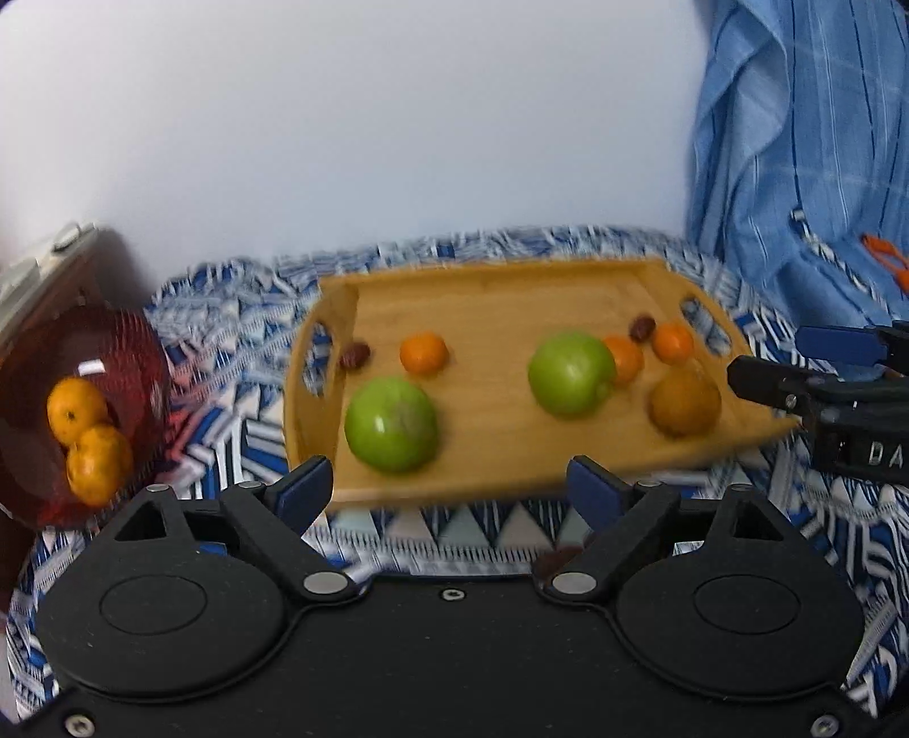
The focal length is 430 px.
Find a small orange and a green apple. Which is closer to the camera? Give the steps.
Small orange: at (424, 352), depth ≈ 30.9 cm
Green apple: at (390, 421), depth ≈ 22.6 cm
Depths: 22.6 < 30.9
Closer to the camera: green apple
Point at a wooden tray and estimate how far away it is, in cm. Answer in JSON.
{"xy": [493, 313], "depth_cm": 38.2}
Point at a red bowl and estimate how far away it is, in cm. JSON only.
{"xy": [128, 367], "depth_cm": 29.8}
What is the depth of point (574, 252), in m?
0.509
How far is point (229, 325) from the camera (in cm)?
40.6
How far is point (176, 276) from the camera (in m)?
0.546
